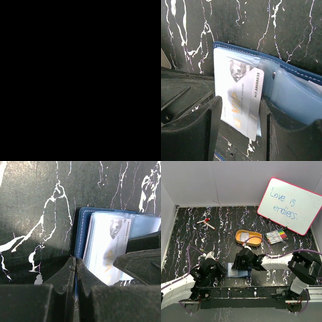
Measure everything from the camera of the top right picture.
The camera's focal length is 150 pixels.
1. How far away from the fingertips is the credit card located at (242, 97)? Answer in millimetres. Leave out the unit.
4
